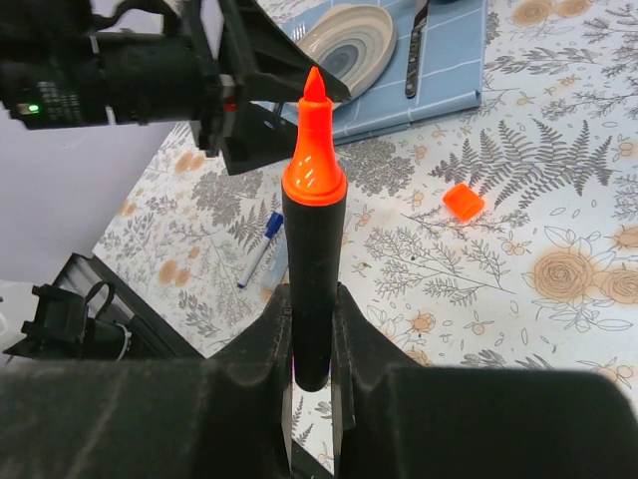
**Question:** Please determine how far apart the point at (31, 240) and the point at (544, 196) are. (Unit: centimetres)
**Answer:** Roughly 81 centimetres

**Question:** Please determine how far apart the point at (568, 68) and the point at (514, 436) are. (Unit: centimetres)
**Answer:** Roughly 46 centimetres

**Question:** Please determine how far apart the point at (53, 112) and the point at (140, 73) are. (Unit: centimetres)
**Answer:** Roughly 6 centimetres

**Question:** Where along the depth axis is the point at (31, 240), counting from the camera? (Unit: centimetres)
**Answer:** Roughly 71 centimetres

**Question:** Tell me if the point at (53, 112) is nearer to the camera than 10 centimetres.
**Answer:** No

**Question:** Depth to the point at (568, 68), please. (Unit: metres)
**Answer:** Roughly 0.38 metres

